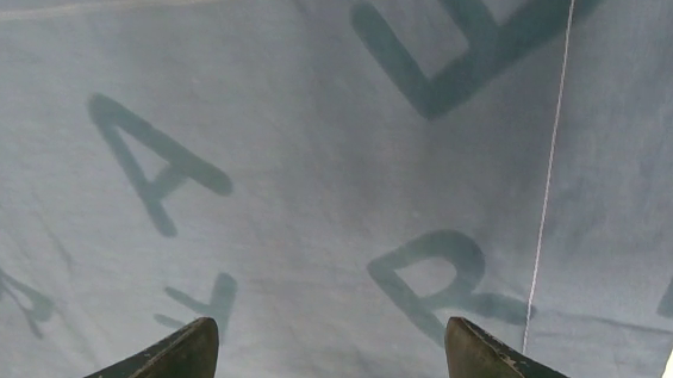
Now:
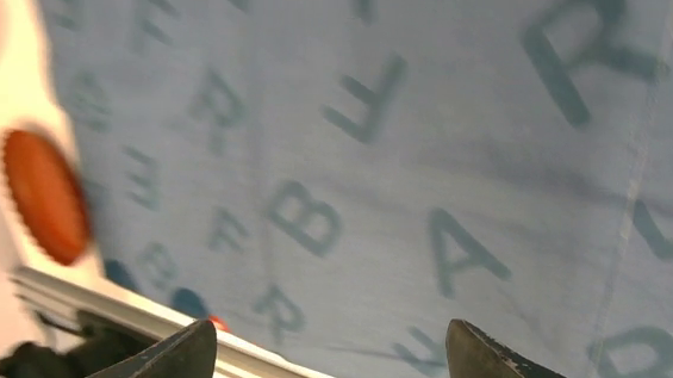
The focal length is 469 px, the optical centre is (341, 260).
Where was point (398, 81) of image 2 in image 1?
[235, 297]
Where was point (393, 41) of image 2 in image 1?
[215, 260]
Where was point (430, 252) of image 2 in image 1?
out of view
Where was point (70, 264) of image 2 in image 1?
out of view
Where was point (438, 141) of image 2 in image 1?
[300, 350]
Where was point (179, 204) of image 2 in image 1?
[16, 370]
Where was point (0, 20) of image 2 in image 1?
out of view
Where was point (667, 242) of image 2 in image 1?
out of view
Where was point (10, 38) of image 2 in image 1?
out of view
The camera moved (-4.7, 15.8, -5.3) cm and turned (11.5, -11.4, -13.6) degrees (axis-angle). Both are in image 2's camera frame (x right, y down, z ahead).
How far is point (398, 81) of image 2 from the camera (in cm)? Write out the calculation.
In image 1: (235, 297)
Lens distortion: small
With the camera's turn undone = (235, 297) rotated by (-11.5, 11.4, 13.6) degrees = (311, 376)
Disparity in y = 376 - 81 = 295 px
Pixels from centre = 376 - 260 = 116 px
Depth = (focal length * move down - pixels from centre * move ahead) / disparity = (469 * 15.8 - 116 * (-5.3)) / 295 = (7410.2 - (-614.8)) / 295 = 8025 / 295 = 27.2 cm
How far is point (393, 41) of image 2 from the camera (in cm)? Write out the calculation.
In image 1: (215, 260)
Lens distortion: small
With the camera's turn undone = (215, 260) rotated by (-11.5, 11.4, 13.6) degrees = (302, 335)
Disparity in y = 335 - 41 = 294 px
Pixels from centre = 335 - 260 = 75 px
Depth = (focal length * move down - pixels from centre * move ahead) / disparity = (469 * 15.8 - 75 * (-5.3)) / 294 = (7410.2 - (-397.5)) / 294 = 7807.7 / 294 = 26.6 cm
